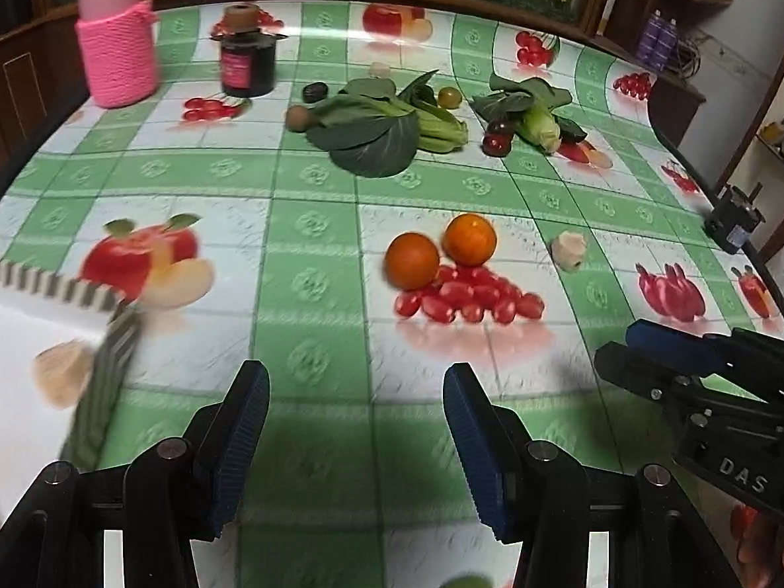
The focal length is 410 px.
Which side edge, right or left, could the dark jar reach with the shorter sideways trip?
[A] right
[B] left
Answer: [B]
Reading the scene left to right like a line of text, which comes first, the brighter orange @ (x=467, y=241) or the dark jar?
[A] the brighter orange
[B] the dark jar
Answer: [B]
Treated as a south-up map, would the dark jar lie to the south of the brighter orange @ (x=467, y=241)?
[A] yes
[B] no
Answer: [A]
